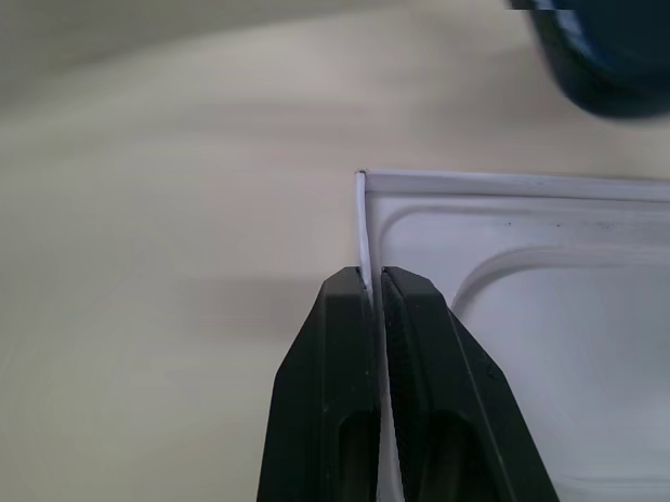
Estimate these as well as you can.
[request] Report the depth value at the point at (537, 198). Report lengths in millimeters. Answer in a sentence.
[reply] Its depth is about 123 mm.
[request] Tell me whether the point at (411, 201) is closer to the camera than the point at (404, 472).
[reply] No.
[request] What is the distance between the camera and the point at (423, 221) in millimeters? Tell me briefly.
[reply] Around 115 mm.
